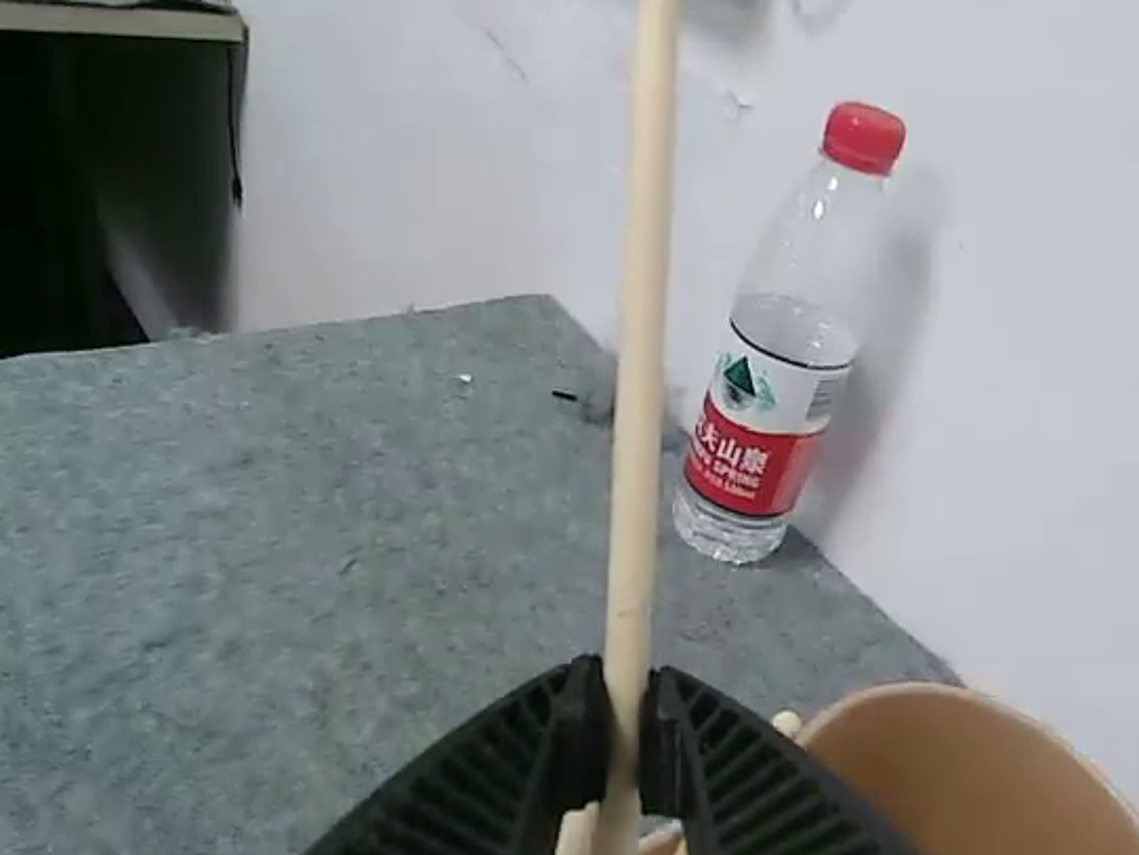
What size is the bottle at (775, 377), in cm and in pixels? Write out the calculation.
True size ≈ 22.0 cm
Edges: (704, 552), (884, 112)
Size in pixels = √((884 - 704)² + (552 - 112)²) = 475 px
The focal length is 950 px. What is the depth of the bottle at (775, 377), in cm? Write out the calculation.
Depth = focal length × true size / size in pixels = 950 × 22.0 / 475 = 44.0 cm
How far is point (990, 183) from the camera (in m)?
0.396
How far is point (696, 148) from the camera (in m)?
0.511
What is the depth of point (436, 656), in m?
0.408
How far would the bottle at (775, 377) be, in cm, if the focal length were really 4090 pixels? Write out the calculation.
Depth = focal length × true size / size in pixels = 4090 × 22.0 / 475 = 189.4 cm
